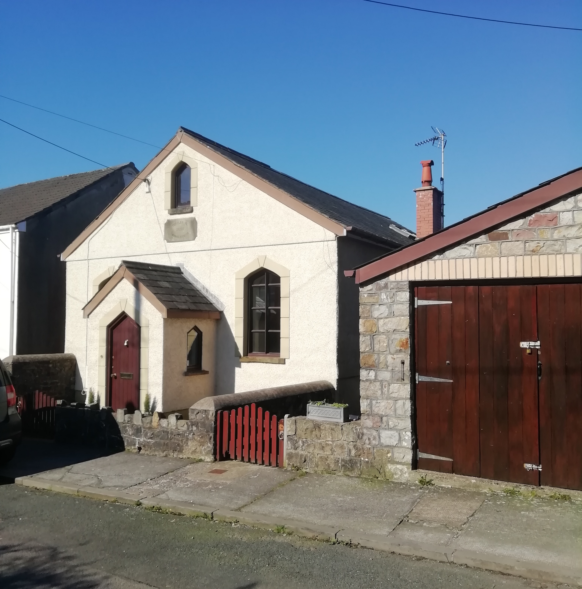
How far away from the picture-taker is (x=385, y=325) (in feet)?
25.8

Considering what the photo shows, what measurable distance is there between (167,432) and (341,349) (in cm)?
392

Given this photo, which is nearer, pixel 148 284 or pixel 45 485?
pixel 45 485

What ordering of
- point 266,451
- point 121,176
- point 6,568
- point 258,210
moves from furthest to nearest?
1. point 121,176
2. point 258,210
3. point 266,451
4. point 6,568

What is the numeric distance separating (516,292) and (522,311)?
0.24 metres

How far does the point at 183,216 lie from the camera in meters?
13.6

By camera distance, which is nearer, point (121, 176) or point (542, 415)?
point (542, 415)

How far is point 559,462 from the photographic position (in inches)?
268

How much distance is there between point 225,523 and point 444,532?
2.35 m

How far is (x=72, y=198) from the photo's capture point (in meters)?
17.5

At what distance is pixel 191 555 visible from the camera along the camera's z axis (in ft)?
17.9

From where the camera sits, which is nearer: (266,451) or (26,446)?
(266,451)

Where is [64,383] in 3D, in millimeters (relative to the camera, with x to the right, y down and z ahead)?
(-5662, 2220, 14289)

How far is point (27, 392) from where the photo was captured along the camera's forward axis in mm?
13312

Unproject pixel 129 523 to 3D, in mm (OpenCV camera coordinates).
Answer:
(-1803, 2565, 6402)

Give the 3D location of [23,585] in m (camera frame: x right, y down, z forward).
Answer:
(-2.27, 2.47, 4.86)

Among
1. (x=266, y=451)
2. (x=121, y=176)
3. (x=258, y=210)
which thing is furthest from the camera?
(x=121, y=176)

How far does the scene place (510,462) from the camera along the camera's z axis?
7.07 meters

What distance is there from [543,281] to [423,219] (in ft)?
30.8

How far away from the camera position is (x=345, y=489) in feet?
24.0

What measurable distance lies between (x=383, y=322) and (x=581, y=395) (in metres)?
2.56

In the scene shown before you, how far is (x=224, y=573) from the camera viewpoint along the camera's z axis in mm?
5051

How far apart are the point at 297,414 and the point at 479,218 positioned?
5.16 meters
